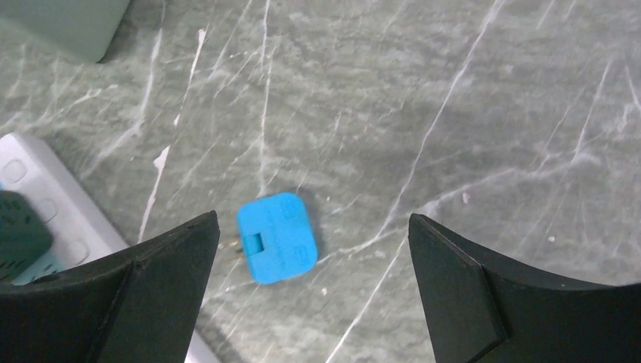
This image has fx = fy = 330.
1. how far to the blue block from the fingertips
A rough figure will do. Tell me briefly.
Approximately 116 mm.
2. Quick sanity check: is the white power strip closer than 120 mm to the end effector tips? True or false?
False
